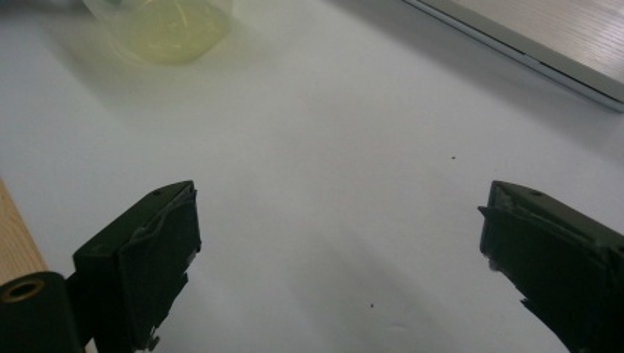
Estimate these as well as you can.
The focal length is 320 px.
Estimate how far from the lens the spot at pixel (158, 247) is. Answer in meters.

around 0.07 meters

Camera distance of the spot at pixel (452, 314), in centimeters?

around 13 centimeters

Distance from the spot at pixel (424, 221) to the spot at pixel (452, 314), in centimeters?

around 4 centimeters

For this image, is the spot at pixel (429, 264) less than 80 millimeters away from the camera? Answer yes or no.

no

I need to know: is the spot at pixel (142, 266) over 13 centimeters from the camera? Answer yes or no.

no

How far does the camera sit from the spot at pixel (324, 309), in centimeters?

around 13 centimeters

